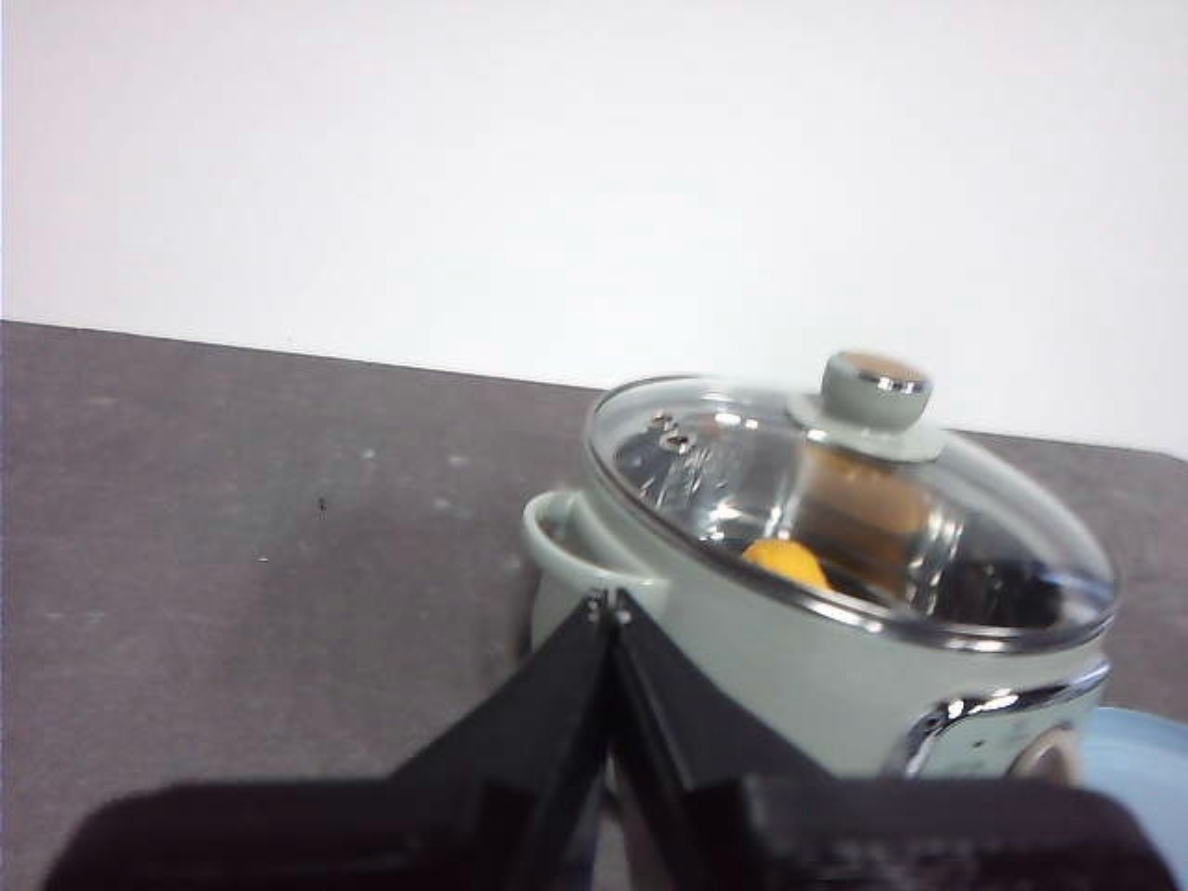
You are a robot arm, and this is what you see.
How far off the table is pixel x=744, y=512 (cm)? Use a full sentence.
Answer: Pixel x=744, y=512 is 7.9 centimeters above the table.
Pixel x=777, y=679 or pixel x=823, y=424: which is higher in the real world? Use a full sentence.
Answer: The one that's higher is pixel x=823, y=424.
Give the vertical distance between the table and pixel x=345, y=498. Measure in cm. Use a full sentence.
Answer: Pixel x=345, y=498 is 0.0 centimeters above the table.
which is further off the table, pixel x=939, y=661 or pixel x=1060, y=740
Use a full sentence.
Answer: The one that's higher is pixel x=939, y=661.
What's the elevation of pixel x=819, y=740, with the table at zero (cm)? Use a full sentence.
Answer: Pixel x=819, y=740 is 8.6 centimeters above the table.
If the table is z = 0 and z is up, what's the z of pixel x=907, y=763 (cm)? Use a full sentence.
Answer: Measured up from the table, pixel x=907, y=763 is at 8.6 centimeters.
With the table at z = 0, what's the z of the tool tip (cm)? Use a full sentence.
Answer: The fingertips are 19.9 centimeters off the table.
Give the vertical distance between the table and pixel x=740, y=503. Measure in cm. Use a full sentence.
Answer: Pixel x=740, y=503 is 8.3 centimeters above the table.
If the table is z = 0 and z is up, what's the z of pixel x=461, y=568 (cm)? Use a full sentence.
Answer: Measured up from the table, pixel x=461, y=568 is at 0.0 centimeters.
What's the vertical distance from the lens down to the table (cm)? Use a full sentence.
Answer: The camera is 27.3 centimeters above the table.
